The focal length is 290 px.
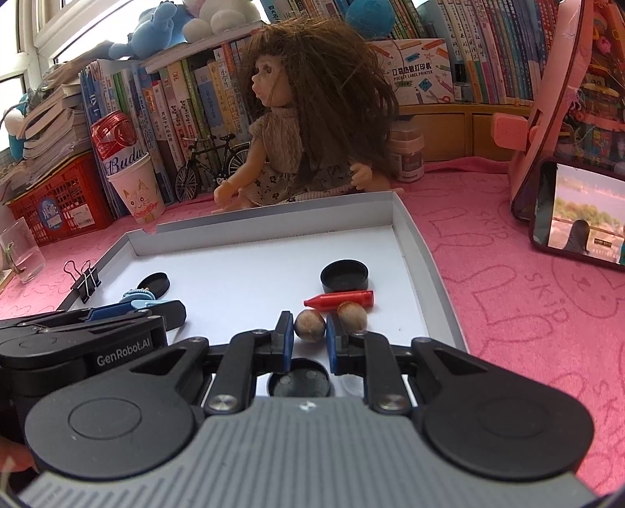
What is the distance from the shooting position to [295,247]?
0.262 m

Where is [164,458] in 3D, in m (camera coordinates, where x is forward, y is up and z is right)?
(0.036, -0.037, -0.025)

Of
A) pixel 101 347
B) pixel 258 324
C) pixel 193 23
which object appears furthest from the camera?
pixel 193 23

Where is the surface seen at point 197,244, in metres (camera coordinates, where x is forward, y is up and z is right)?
(0.292, 0.005, -0.118)

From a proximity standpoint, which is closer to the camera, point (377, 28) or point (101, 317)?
point (101, 317)

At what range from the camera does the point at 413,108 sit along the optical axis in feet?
1.132

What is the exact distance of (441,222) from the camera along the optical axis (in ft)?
0.851

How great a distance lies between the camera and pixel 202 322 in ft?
0.661

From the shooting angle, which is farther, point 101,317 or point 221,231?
point 221,231

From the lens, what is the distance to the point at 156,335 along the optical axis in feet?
0.416

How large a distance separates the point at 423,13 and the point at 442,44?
81 mm

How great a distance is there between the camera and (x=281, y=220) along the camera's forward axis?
0.892 feet

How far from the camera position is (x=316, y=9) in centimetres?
33.4

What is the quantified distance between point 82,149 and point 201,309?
435 mm

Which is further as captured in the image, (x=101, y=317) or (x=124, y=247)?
(x=124, y=247)

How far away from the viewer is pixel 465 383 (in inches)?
2.29

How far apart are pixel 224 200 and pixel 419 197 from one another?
0.714 ft

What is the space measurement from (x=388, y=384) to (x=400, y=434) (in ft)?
0.061

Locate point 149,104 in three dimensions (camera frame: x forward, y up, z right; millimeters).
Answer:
(392, 245, -269)

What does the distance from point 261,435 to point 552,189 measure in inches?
10.46

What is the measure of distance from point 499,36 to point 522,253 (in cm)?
36.5

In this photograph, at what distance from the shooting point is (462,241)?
22.8 cm

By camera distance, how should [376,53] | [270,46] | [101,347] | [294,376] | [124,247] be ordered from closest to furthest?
[101,347] < [294,376] < [270,46] < [124,247] < [376,53]
